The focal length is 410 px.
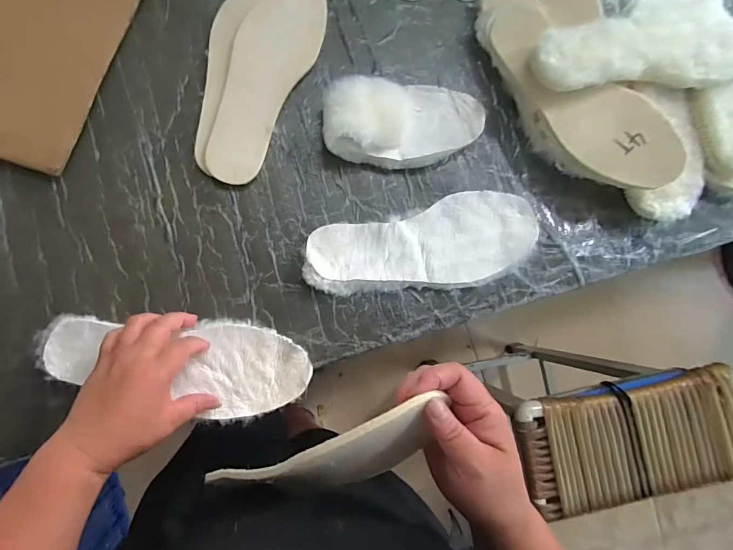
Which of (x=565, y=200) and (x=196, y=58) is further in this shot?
(x=565, y=200)

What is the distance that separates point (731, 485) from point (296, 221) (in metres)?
0.81

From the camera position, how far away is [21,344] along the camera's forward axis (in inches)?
15.80

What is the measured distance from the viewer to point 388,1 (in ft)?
1.65

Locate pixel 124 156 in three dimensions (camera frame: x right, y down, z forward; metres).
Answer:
(-0.273, -0.134, 0.440)

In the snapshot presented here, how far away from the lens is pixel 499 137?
51.3cm

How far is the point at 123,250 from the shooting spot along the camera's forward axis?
429 mm

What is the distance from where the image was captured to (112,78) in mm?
443

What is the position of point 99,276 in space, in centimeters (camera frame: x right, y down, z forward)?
(-28.9, 0.1, 42.2)

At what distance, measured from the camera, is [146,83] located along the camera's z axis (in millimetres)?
449

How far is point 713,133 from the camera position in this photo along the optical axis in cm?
49.2

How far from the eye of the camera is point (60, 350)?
1.282ft

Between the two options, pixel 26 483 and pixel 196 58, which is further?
pixel 196 58

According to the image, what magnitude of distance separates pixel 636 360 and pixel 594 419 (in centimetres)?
105.6

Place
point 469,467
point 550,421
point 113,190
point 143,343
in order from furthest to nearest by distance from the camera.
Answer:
point 550,421
point 113,190
point 143,343
point 469,467

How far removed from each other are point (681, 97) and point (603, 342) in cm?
138.8

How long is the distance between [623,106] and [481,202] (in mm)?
176

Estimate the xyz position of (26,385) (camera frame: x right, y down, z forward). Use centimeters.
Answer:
(-35.0, 11.3, 39.6)

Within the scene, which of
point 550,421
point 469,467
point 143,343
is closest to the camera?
point 469,467

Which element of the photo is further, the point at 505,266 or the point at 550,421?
the point at 550,421

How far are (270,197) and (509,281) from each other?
0.960ft

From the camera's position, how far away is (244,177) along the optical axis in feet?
1.48

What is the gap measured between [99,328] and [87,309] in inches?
1.16
